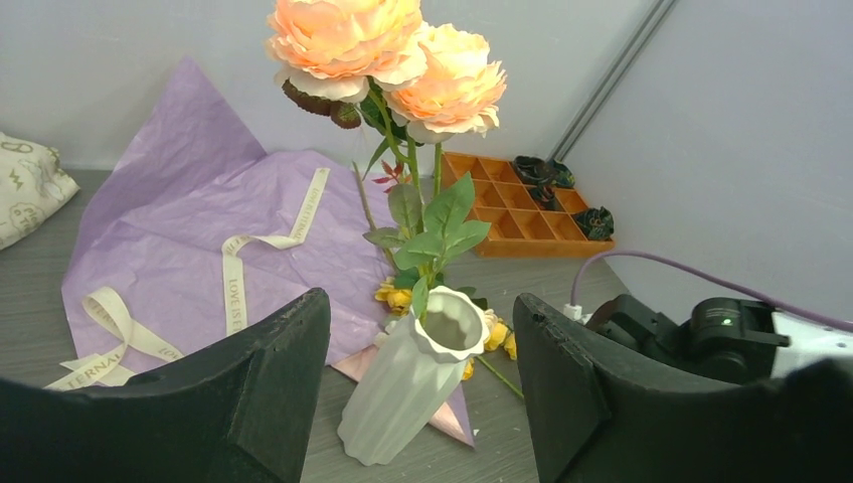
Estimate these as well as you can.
How far in front of the tool tip does the vase at <412, 376> sit along the gripper's pointing direction, ignoring sideways offset? Tell me briefly.
Answer: Looks like 6.7 centimetres.
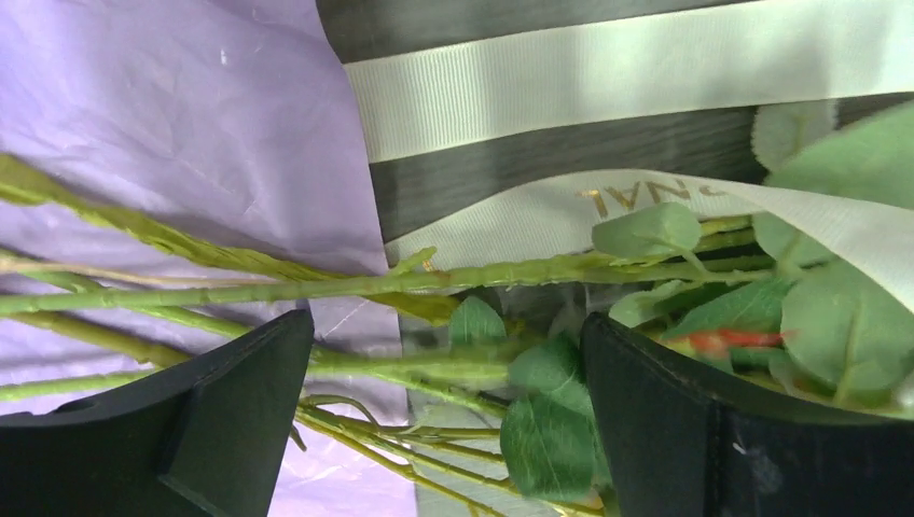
How far in front of the tool tip does the purple paper at <179, 101> sit along the gripper's pointing direction, ignoring sideways offset? Tell me briefly.
Answer: Looks like 1.0 centimetres.
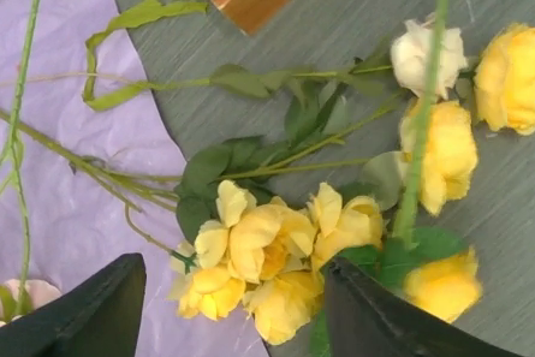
How far in front of the tool tip does the green stem at <405, 218> sit along the gripper's pointing direction, ignoring sideways offset? Tell me briefly.
Answer: Looks like 9.5 centimetres.
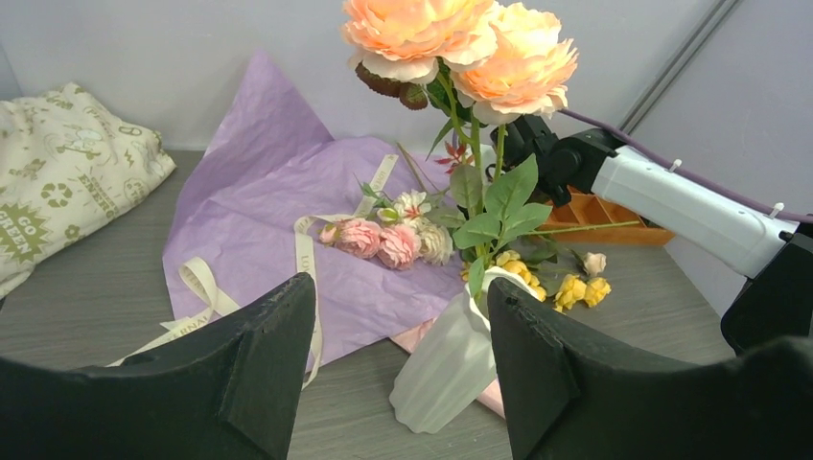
How far in front of the tool tip does the vase at <447, 373> sit along the gripper's pointing direction, ignoring sideways offset? Tell me briefly.
Answer: Looks like 6.5 centimetres.
